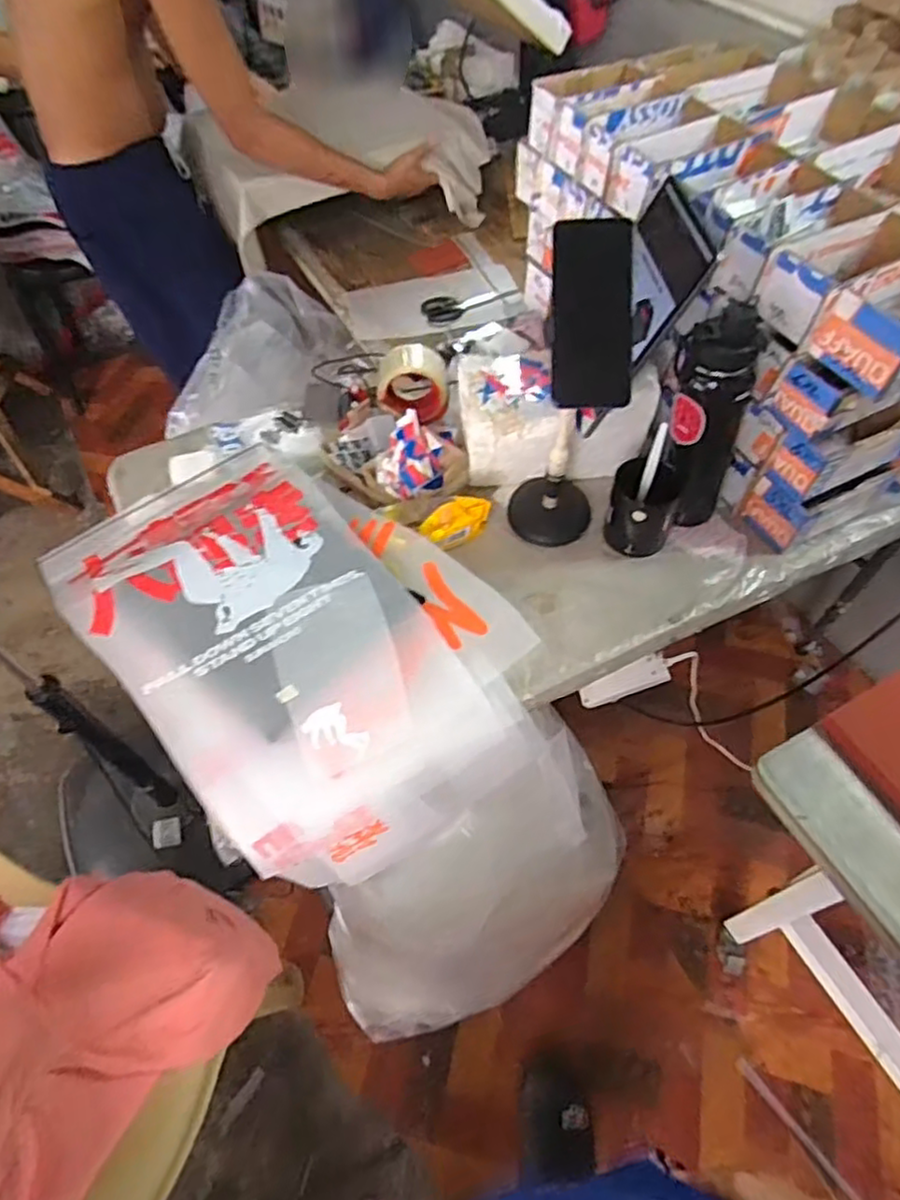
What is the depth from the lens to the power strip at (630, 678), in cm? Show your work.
Edges: (579, 699), (668, 664)
Physical size parallel to the image plane ≈ 12.6 cm
Size in the image = √((668 − 579)² + (699 − 664)²) = 96 px
Focal length ≈ 670 px
Depth = focal length × physical size / size in the image = 670 × 12.6 / 96 = 87.9 cm
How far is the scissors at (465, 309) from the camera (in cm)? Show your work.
Edges: (420, 314), (522, 305)
Physical size parallel to the image plane ≈ 18.4 cm
Size in the image = √((522 − 420)² + (314 − 305)²) = 102 px
Depth = focal length × physical size / size in the image = 670 × 18.4 / 102 = 120.9 cm
